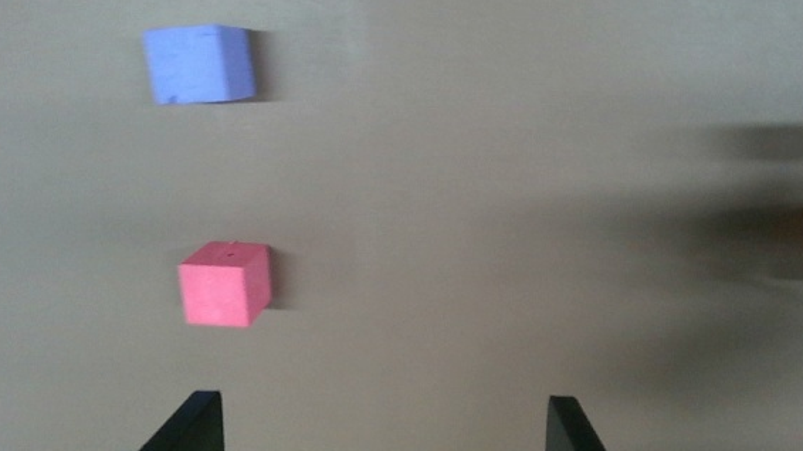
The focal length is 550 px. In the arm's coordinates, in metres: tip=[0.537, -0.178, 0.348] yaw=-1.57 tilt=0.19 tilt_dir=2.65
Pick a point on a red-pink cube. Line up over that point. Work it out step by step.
Red-pink cube: pixel (224, 277)
Spot straight below the gripper: (443, 189)
Offset right in the picture: about -0.192 m
Offset up in the picture: about -0.068 m
Picture right, in the arm's axes = (cos(yaw), sin(yaw)) = (cos(-1.57), sin(-1.57)) = (0.001, -1.000)
Picture up, in the arm's axes = (-sin(yaw), cos(yaw)) = (1.000, 0.001)
Move = offset right * picture right + offset up * picture up = -0.192 * (0.001, -1.000) + (-0.068) * (1.000, 0.001) = (-0.068, 0.192) m
New position = tip + move = (0.537, -0.178) + (-0.068, 0.192) = (0.469, 0.014) m
Distance to move = sqrt((-0.068)^2 + 0.192^2) = 0.204 m
Lined up before the move (within 0.02 m)? 0.204 >= 0.02, so no
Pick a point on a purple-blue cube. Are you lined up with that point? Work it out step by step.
Purple-blue cube: pixel (199, 64)
Spot straight below the gripper: (443, 189)
Offset right in the picture: about -0.189 m
Offset up in the picture: about 0.115 m
Picture right, in the arm's axes = (cos(yaw), sin(yaw)) = (cos(-1.57), sin(-1.57)) = (0.001, -1.000)
Picture up, in the arm's axes = (-sin(yaw), cos(yaw)) = (1.000, 0.001)
Move = offset right * picture right + offset up * picture up = -0.189 * (0.001, -1.000) + 0.115 * (1.000, 0.001) = (0.115, 0.189) m
New position = tip + move = (0.537, -0.178) + (0.115, 0.189) = (0.652, 0.011) m
Distance to move = sqrt(0.115^2 + 0.189^2) = 0.221 m
Lined up (within 0.02 m)? 0.221 >= 0.02, so no
